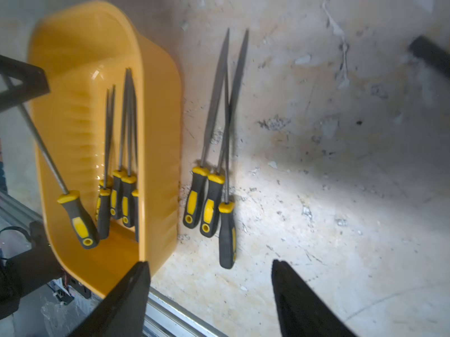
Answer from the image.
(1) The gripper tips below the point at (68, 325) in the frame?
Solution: no
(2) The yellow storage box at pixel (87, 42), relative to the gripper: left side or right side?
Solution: left
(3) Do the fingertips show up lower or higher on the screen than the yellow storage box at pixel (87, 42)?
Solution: lower
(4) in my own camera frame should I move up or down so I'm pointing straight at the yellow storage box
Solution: up
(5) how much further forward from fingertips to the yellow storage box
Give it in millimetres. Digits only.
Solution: 163
